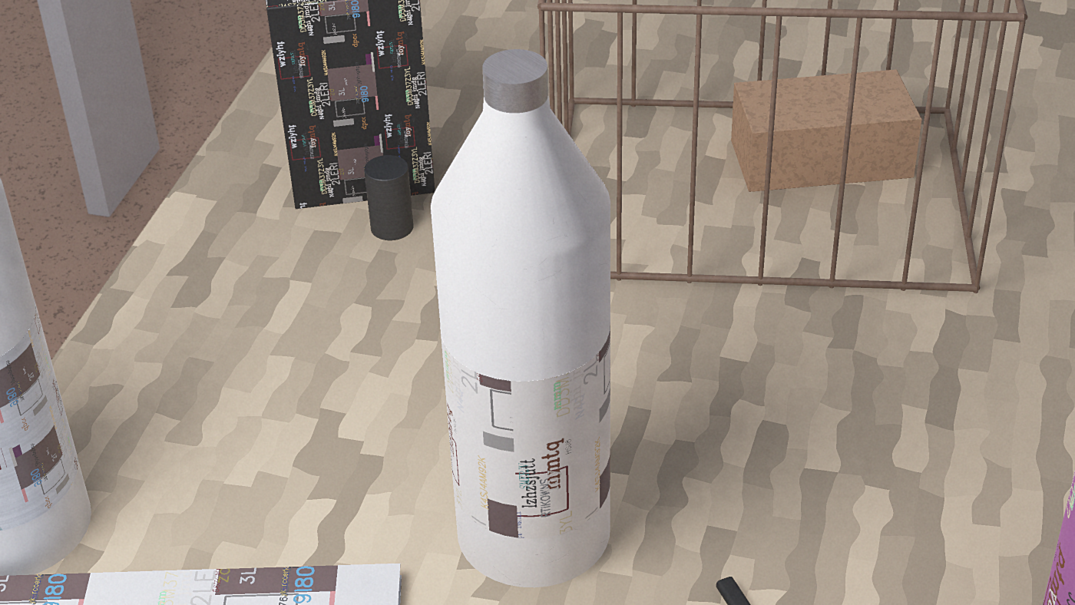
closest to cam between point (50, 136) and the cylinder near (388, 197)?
Should be the cylinder near (388, 197).
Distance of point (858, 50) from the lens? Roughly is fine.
Around 41 inches.
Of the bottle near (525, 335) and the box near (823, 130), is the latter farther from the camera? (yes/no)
Yes
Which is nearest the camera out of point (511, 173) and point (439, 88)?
Point (511, 173), I think.
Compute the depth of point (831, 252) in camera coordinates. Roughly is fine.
It's 47 inches away.
